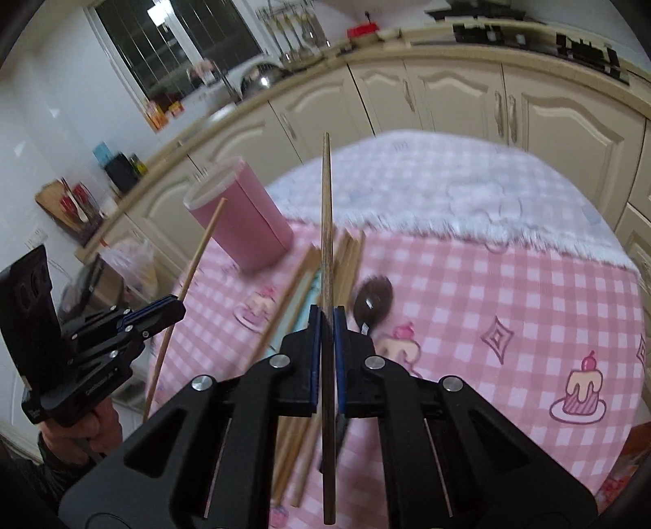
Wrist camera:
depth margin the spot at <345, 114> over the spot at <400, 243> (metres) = 0.902
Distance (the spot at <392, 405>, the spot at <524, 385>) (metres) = 0.124
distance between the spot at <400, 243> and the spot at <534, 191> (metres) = 0.164
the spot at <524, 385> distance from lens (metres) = 0.108
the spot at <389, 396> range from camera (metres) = 0.068
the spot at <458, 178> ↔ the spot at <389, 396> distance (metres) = 0.255
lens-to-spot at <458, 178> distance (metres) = 0.248
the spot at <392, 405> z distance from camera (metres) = 0.064
